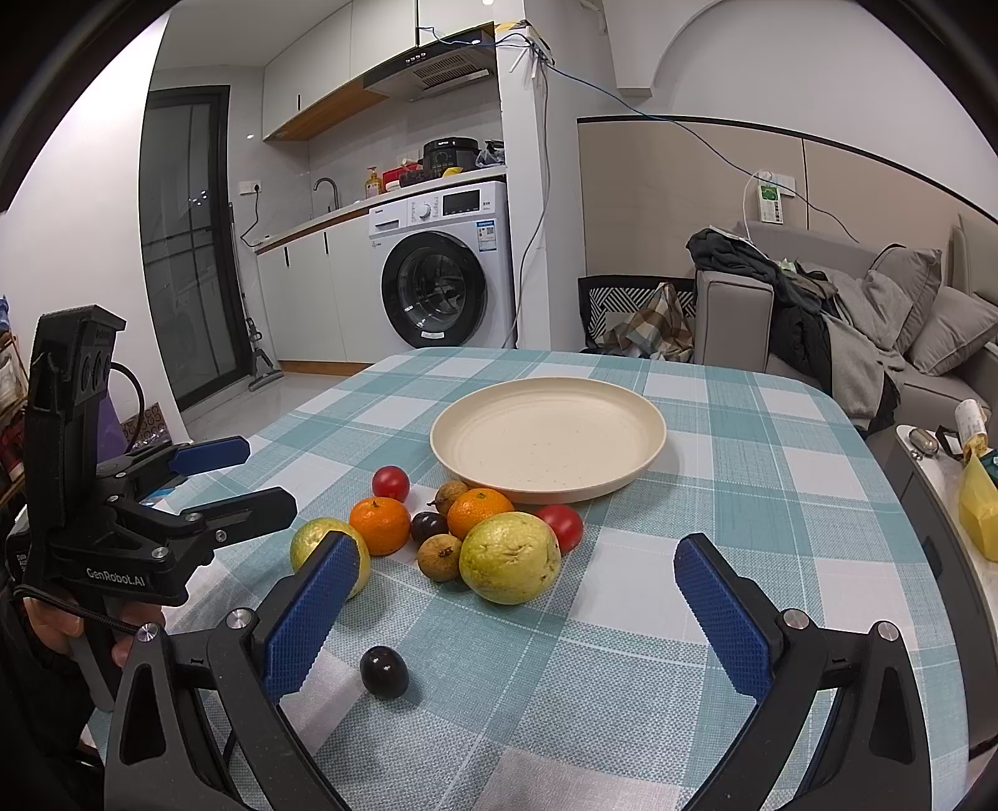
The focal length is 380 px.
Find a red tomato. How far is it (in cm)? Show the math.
Location: (562, 519)
Edges: (551, 505), (577, 544)
Size in pixels = sqrt((577 - 551)**2 + (544 - 505)**2) = 47 px
Actual size ~ 2.8 cm
Distance = focal length * actual size / size in pixels = 380 * 2.8 / 47 = 22.6 cm
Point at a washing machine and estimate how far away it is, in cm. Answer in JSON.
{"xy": [441, 246], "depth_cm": 124.0}
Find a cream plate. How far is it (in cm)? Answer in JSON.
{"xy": [542, 440], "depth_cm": 33.7}
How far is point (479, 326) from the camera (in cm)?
136.1
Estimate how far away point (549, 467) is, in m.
0.302
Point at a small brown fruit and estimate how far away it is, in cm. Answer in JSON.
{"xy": [438, 559], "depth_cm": 19.7}
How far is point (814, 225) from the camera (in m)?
1.076
